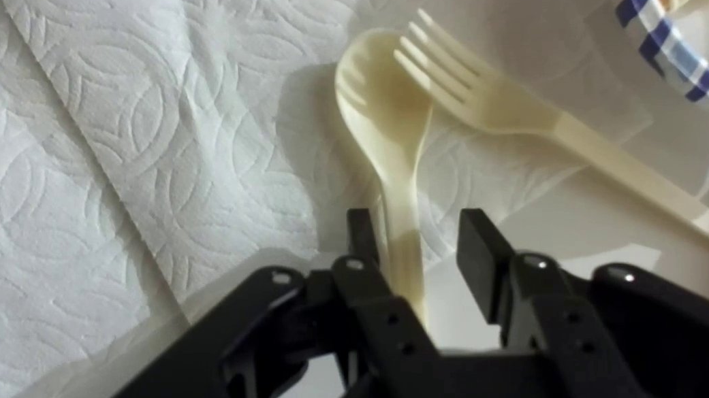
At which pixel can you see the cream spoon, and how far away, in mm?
(374, 96), 182 millimetres
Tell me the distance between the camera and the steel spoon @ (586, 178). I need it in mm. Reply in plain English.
The camera can't see the steel spoon from here.
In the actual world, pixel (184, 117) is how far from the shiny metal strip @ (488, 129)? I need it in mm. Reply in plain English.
I don't see any shiny metal strip in this image.
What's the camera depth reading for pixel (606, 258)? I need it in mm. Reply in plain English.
Around 192 millimetres.
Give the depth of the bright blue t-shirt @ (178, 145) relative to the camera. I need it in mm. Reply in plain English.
I can't tell, because I don't see any bright blue t-shirt.
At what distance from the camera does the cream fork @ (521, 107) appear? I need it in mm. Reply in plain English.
Its depth is about 186 millimetres.
